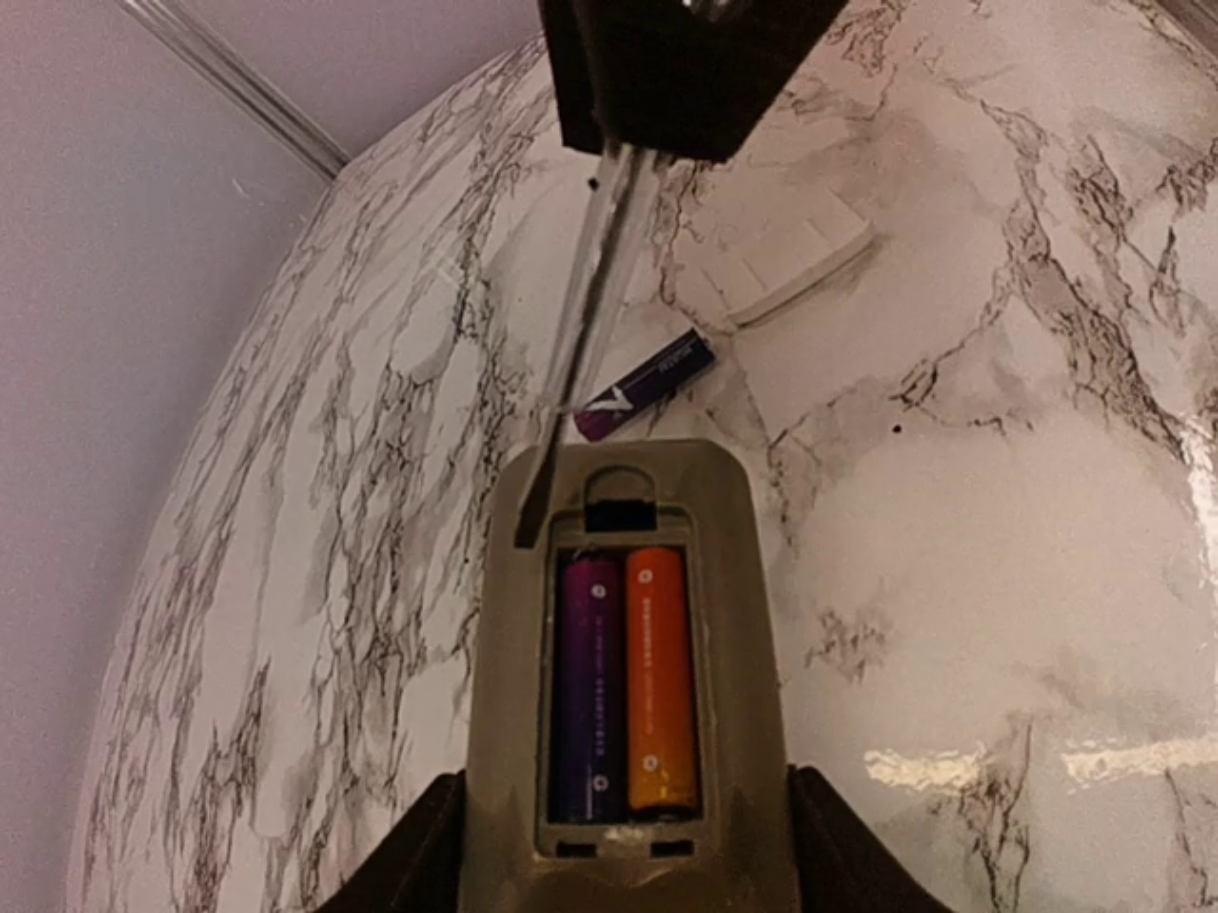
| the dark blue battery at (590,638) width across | 0.010 metres. |
